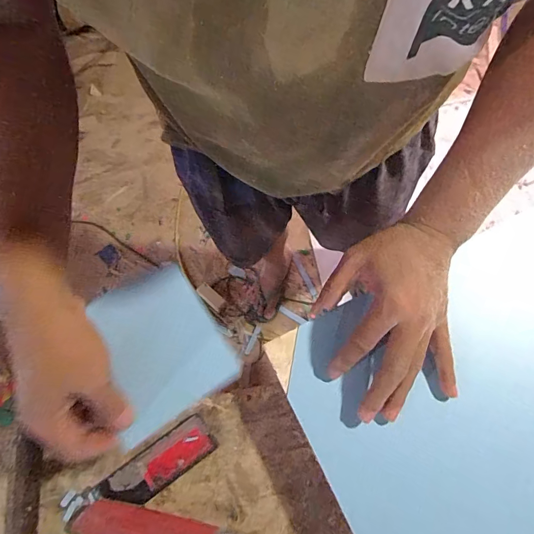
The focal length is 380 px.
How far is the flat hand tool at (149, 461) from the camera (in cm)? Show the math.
Edges: (97, 497), (203, 418)
Physical size across the view ≈ 13.4 cm
Size in pixels = sqrt((203 - 97)^2 + (497 - 418)^2) = 132 px
Distance from the camera = focal length * physical size / size in pixels = 380 * 13.4 / 132 = 38.6 cm
